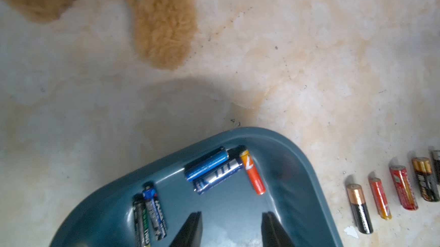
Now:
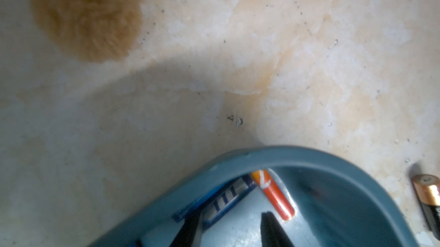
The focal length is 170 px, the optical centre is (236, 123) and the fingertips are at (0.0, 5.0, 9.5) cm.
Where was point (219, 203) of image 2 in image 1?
[218, 172]
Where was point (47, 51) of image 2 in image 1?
[126, 55]
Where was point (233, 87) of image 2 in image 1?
[237, 101]
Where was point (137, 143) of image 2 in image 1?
[168, 125]
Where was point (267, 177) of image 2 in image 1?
[251, 162]
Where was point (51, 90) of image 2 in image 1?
[121, 79]
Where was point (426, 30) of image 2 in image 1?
[361, 91]
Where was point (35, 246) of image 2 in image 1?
[82, 182]
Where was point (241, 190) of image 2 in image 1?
[234, 167]
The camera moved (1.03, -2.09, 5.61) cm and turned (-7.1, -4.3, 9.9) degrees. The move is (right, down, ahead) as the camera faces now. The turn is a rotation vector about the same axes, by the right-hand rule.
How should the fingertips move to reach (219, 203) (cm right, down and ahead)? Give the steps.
Match in image 1: (218, 172)
Lens distortion: small
With the camera's turn undone = (218, 172) rotated by (7.1, 4.3, -9.9) degrees = (238, 151)
Shift in y = 151 - 203 = -52 px
Pixels from centre = 151 - 123 = 28 px
Depth = (focal length × move down - pixels from centre × move ahead) / shift = (170 × (-2.09) - 28 × 5.61) / (-52) = (-355.3 - 157.08) / (-52) = -512.38 / (-52) = 9.9 cm
Right of the camera ≈ -1.0 cm
Down from the camera ≈ 4.3 cm
From the fingertips = (right, down, depth) - fingertips = (-1.0, 4.3, 9.9) - (0.0, 5.0, 9.5) = (-1.0, -0.7, 0.4) cm
Between the fingers? maybe
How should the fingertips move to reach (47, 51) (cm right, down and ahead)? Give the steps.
Match in image 1: (126, 55)
Lens distortion: small
With the camera's turn undone = (126, 55) rotated by (7.1, 4.3, -9.9) degrees = (127, 53)
Shift in x = 127 - 47 = 80 px
Pixels from centre = 127 - 236 = -109 px
Depth = (focal length × move right - pixels from centre × move ahead) / shift = (170 × 1.03 - (-109) × 5.61) / 80 = (175.1 - (-611.49)) / 80 = 786.59 / 80 = 9.8 cm
Right of the camera ≈ -11.0 cm
Down from the camera ≈ -4.0 cm
From the fingertips = (right, down, depth) - fingertips = (-11.0, -4.0, 9.8) - (0.0, 5.0, 9.5) = (-11.0, -9.0, 0.3) cm
Between the fingers? no
